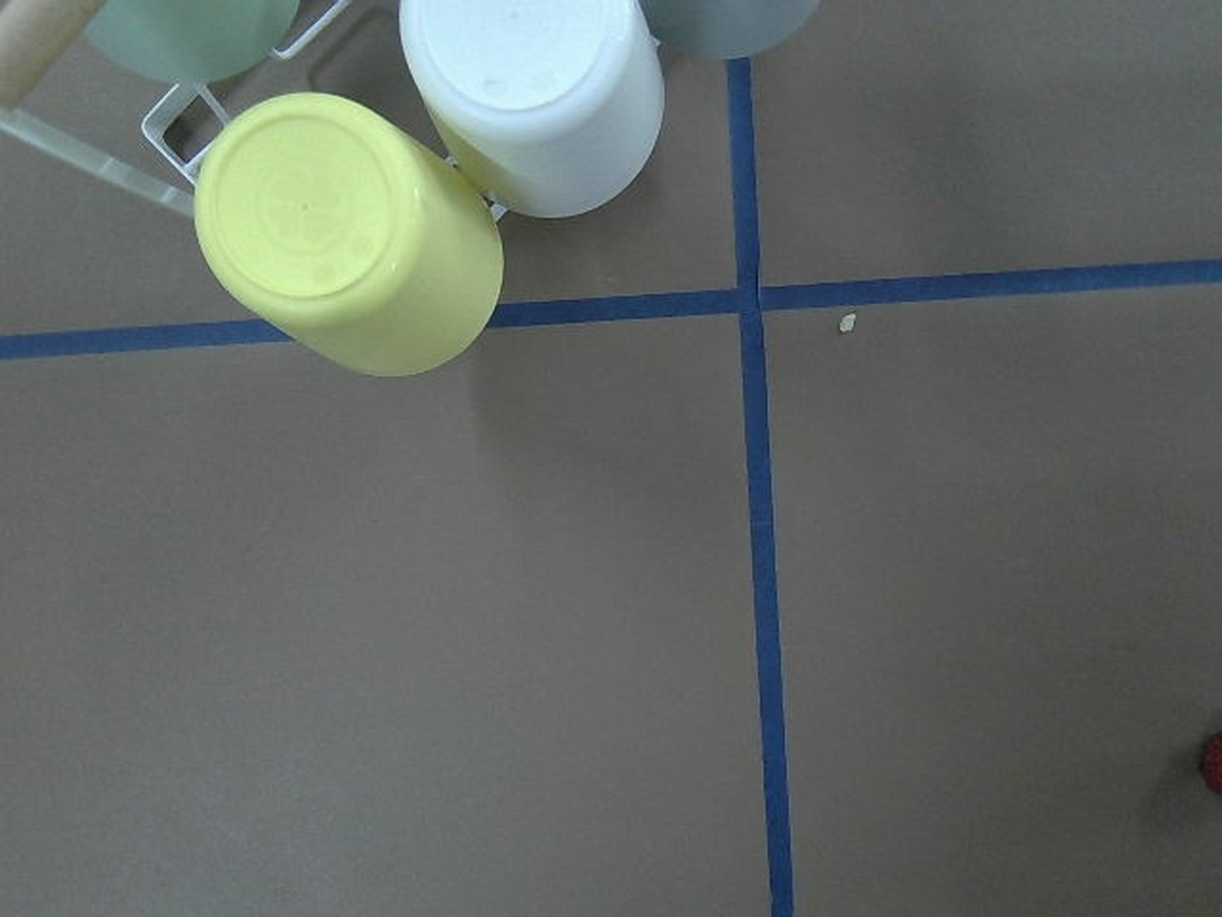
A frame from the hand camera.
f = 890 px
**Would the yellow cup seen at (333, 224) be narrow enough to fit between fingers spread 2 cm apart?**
No.

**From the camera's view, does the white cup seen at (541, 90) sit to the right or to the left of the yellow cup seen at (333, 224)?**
right

